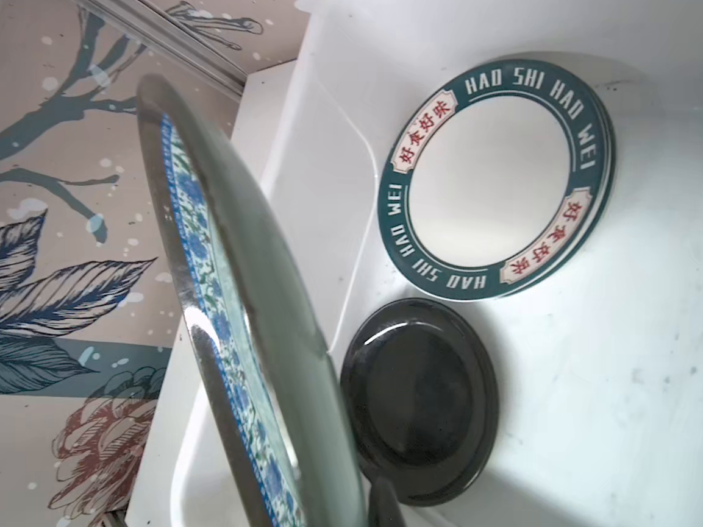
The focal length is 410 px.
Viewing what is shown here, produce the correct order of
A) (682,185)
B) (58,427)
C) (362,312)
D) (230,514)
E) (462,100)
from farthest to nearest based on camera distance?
1. (58,427)
2. (362,312)
3. (462,100)
4. (230,514)
5. (682,185)

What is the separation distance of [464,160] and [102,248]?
57.1cm

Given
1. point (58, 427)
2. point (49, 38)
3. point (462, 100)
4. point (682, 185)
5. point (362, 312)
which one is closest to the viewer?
point (682, 185)

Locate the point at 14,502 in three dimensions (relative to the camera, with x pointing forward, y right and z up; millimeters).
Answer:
(607, -496, -330)

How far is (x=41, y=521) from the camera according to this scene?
24.93 inches

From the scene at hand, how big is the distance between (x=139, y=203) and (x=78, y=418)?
333 mm

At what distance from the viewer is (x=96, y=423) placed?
0.669m

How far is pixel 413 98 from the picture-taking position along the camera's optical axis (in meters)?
0.375

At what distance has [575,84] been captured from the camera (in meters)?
0.276

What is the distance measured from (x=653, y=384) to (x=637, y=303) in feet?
0.152

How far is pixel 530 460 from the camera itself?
27.8 cm

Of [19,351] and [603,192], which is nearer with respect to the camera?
[603,192]

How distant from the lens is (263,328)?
2.89 inches

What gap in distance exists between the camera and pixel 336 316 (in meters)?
0.376

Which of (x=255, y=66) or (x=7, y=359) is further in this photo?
(x=255, y=66)

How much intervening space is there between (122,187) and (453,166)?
54.1 cm

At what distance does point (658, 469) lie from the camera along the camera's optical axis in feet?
0.763

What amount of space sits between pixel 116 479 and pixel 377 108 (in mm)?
721

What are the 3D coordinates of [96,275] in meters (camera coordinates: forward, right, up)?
(0.641, -0.396, -0.018)

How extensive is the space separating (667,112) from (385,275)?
23.8cm

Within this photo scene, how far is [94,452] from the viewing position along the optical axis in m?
0.674

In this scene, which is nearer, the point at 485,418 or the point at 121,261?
the point at 485,418

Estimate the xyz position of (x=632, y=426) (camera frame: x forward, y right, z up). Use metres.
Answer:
(0.245, 0.170, -0.092)
